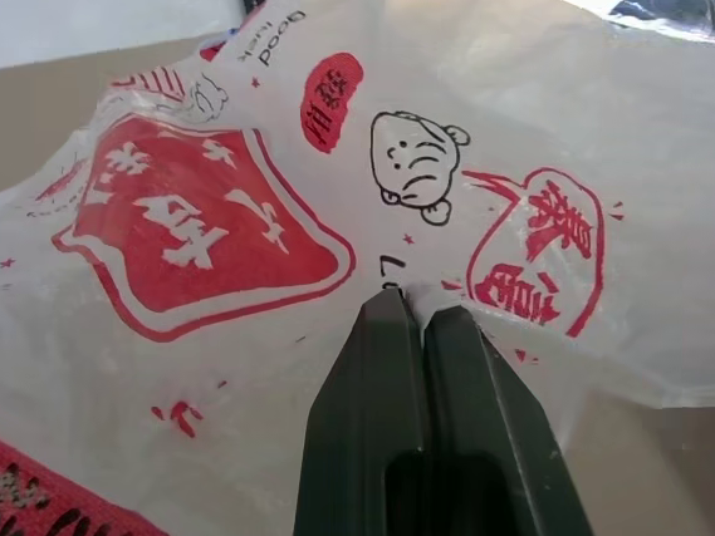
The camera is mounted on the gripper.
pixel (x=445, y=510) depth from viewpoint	64 millimetres
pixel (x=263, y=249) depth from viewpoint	131 millimetres
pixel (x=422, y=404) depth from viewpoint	66 millimetres
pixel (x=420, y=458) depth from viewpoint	60 millimetres
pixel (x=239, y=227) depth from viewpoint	133 millimetres
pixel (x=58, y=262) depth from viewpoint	133 millimetres
